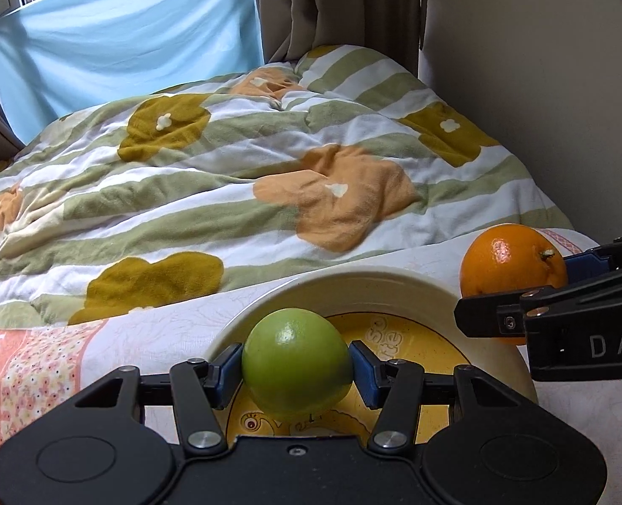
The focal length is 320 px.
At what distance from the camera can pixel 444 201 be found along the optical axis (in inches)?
21.07

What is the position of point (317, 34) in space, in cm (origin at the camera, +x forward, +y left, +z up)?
(84.3, -2.8, 71.1)

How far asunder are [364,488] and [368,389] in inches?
2.46

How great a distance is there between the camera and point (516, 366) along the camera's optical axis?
0.485 ft

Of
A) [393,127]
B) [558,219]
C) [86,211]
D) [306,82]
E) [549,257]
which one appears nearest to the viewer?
[549,257]

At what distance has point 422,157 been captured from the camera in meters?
0.593

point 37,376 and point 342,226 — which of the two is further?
point 342,226

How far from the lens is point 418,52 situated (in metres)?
1.025

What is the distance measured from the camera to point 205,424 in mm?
63

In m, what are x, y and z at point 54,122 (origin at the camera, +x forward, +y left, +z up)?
(0.773, 0.901, 0.493)

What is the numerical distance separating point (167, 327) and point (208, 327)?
35 mm

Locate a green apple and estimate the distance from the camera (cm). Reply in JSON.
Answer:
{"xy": [297, 365], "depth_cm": 11.9}

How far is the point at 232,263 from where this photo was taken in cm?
45.0

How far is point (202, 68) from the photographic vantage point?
1.055 metres

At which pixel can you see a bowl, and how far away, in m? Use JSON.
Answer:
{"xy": [387, 280], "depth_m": 0.190}

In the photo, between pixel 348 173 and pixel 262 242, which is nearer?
pixel 262 242

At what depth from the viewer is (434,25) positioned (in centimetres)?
88.2

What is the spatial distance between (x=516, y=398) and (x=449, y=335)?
116mm

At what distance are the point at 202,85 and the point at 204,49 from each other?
0.283 m
